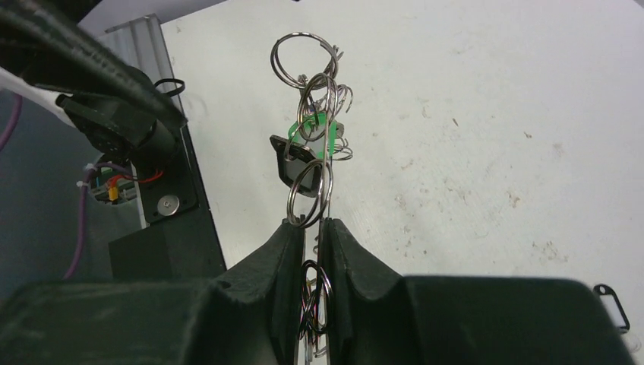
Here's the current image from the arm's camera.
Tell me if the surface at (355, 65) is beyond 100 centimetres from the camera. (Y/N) N.
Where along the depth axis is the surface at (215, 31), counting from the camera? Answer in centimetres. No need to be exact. 56 centimetres.
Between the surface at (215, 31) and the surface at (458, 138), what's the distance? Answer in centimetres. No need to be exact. 43 centimetres.
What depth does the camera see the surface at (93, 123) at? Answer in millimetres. 325 millimetres.
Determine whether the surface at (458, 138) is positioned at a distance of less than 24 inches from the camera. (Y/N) Y.
